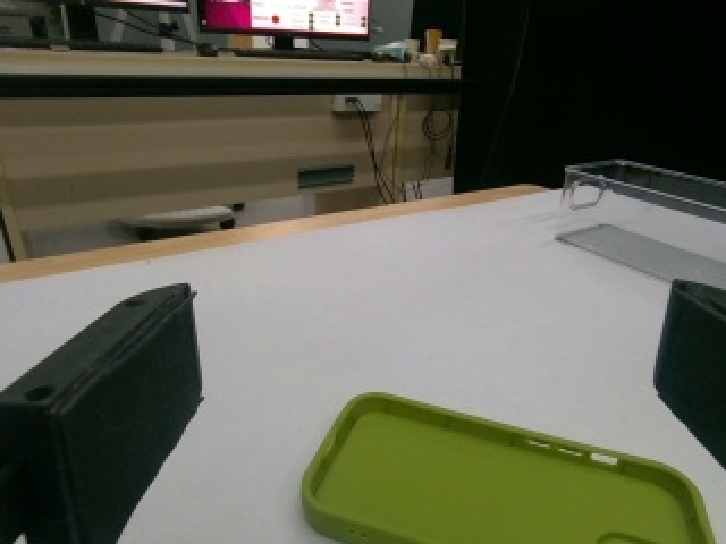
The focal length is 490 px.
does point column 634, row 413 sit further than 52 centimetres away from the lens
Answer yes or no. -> no
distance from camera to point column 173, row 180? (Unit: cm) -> 142.7 centimetres
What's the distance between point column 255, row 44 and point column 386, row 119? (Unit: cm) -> 59.3 centimetres
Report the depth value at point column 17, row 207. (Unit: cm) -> 125.5 centimetres
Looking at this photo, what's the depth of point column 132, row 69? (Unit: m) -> 1.241 metres
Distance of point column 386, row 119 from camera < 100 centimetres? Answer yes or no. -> no
